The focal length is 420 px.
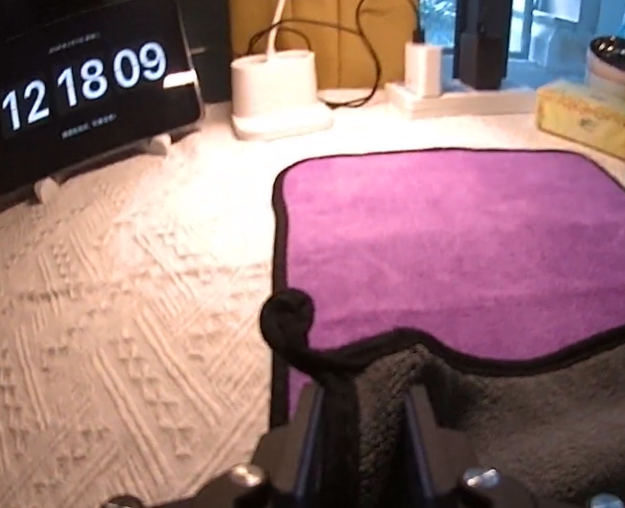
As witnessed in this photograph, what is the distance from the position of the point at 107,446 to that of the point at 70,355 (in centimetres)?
6.7

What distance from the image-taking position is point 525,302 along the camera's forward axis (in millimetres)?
197

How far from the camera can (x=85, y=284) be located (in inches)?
9.57

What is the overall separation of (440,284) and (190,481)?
0.156 m

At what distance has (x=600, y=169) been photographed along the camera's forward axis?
0.317 meters

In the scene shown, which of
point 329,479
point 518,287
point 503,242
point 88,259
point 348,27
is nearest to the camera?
point 329,479

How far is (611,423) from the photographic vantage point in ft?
0.382

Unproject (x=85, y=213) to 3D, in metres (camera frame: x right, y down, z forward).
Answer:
(-0.198, -0.039, 0.322)

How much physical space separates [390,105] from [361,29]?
104 mm

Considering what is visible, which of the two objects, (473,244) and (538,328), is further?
(473,244)

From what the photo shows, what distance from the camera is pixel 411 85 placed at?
17.05 inches

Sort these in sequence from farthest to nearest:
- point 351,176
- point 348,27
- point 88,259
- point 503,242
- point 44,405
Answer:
1. point 348,27
2. point 351,176
3. point 88,259
4. point 503,242
5. point 44,405

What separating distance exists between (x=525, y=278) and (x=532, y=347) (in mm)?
52

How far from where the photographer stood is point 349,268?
9.08 inches

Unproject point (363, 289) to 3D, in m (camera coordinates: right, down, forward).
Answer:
(0.027, 0.019, 0.216)

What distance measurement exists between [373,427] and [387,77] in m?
0.478

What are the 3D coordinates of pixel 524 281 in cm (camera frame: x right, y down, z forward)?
(11.8, 1.3, 20.9)

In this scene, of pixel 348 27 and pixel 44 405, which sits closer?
pixel 44 405

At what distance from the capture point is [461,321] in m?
0.192

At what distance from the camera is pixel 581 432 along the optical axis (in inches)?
4.55

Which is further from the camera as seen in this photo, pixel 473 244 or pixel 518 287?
pixel 473 244

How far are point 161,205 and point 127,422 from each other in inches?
7.61

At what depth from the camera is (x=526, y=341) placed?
176mm
